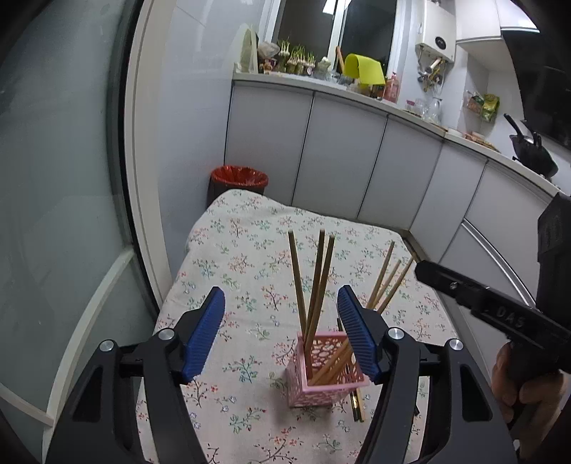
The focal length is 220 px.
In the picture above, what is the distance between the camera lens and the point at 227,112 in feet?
3.077

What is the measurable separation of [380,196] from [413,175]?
0.820ft

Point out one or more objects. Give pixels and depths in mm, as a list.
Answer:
- basket (327, 371): 237 mm
- table (243, 250): 495 mm

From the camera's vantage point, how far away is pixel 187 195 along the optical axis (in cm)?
72.1

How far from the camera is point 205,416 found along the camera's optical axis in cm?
20.1

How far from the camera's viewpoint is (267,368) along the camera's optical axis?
11.18 inches

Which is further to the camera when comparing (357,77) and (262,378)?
(357,77)

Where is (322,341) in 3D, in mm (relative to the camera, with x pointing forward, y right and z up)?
(249, 51, -131)

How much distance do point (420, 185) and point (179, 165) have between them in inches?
49.78

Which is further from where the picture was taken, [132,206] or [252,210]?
[252,210]

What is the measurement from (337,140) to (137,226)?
1018mm

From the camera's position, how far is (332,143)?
3.376 feet

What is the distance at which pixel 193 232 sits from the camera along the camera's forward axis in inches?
18.52

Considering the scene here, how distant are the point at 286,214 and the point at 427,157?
984 millimetres

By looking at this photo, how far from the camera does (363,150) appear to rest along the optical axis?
1035mm

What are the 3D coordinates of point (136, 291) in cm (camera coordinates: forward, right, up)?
(27.9, -22.4, -8.5)

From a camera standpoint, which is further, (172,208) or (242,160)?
(242,160)

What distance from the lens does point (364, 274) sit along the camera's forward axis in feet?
1.640
